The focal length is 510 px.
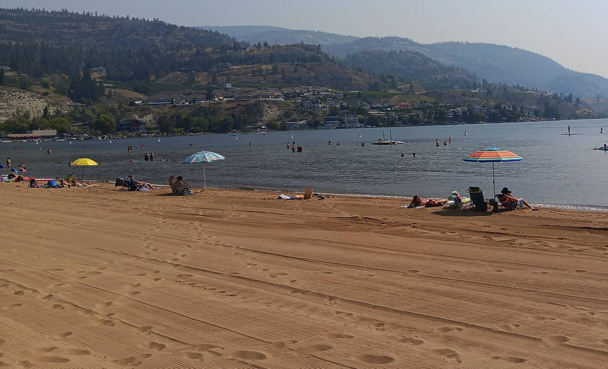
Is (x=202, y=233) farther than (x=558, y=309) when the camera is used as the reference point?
Yes

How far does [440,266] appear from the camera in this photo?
977 cm

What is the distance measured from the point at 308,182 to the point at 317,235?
2091cm

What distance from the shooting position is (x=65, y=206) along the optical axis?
817 inches

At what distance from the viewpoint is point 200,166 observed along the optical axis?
5190cm

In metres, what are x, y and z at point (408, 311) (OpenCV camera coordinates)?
(1.50, 1.81, 7.27)

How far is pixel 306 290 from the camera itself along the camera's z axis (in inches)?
329

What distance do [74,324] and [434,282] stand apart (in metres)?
5.62

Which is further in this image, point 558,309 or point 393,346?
point 558,309

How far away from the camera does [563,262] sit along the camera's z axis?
998 cm

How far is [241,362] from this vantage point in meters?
5.73

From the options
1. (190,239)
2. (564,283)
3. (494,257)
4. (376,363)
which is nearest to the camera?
(376,363)

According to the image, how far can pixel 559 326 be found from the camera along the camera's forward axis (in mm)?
6594

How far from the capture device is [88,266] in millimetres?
10143

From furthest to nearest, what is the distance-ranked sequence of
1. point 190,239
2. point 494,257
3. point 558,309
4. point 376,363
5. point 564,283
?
1. point 190,239
2. point 494,257
3. point 564,283
4. point 558,309
5. point 376,363

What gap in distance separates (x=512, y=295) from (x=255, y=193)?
67.6 ft

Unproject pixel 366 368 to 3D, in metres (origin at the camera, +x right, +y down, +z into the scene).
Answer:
(0.67, 1.99, 5.53)

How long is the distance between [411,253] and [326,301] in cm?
376

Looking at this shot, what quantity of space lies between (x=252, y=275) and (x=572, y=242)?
7.91 metres

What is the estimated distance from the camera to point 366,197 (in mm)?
24126

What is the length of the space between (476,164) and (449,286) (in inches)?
1517

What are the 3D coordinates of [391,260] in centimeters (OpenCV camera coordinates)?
(178, 155, 1040)
